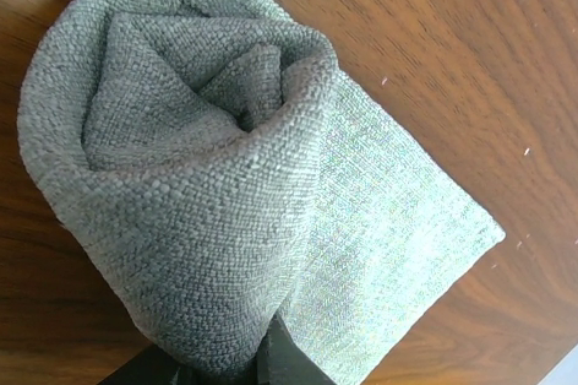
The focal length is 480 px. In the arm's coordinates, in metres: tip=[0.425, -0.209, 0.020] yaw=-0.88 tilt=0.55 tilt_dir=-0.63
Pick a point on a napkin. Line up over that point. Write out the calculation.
Napkin: pixel (191, 179)
Going straight down, the gripper lands at: (218, 289)
Error right in the image: about -0.019 m
Error up in the image: about 0.071 m
Image right, in the arm's axes = (cos(yaw), sin(yaw)) = (cos(-0.88), sin(-0.88)) = (0.637, -0.771)
Image up, in the arm's axes = (-sin(yaw), cos(yaw)) = (0.771, 0.637)
Move = error right * image right + error up * image up = -0.019 * (0.637, -0.771) + 0.071 * (0.771, 0.637) = (0.043, 0.060) m
New position = tip + move = (0.425, -0.209) + (0.043, 0.060) = (0.468, -0.149) m
Distance to move = sqrt(0.043^2 + 0.060^2) = 0.074 m
Already lined up (within 0.02 m)? 0.074 >= 0.02, so no
